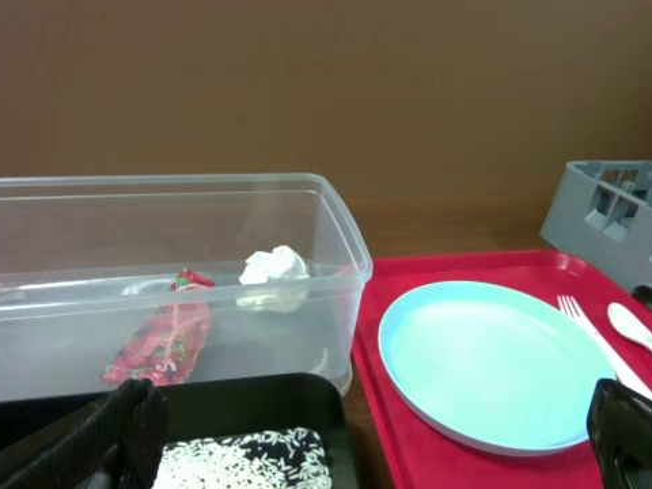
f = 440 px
Distance from the claw tips to the light-blue plate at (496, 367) is estimated at 11 in.
